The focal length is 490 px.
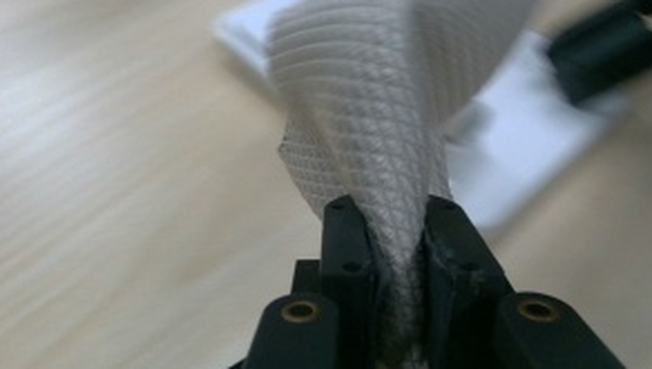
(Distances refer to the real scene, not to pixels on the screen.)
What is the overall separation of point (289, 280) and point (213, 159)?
7.0 centimetres

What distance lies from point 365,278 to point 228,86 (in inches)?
7.60

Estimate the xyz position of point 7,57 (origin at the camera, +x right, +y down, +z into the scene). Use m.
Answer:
(-0.170, -0.068, 0.270)

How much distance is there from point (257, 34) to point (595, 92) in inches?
6.07

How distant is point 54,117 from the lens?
0.240 meters

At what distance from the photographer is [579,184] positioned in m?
0.200

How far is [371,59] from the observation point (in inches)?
3.48

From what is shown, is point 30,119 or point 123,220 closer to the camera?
point 123,220

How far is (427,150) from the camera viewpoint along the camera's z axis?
0.300 feet

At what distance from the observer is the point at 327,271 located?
75mm

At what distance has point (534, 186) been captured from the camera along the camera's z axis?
18.1cm

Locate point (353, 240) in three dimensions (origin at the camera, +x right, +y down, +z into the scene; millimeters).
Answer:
(5, 10, 83)

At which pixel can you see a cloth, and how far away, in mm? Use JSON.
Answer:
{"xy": [403, 88], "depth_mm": 89}

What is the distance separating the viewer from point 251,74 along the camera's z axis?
25.1cm

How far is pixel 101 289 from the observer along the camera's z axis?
0.602 ft

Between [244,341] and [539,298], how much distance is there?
0.122m

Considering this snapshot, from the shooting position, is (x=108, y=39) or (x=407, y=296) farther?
(x=108, y=39)

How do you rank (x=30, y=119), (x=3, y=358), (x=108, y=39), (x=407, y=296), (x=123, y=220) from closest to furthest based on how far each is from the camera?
1. (x=407, y=296)
2. (x=3, y=358)
3. (x=123, y=220)
4. (x=30, y=119)
5. (x=108, y=39)
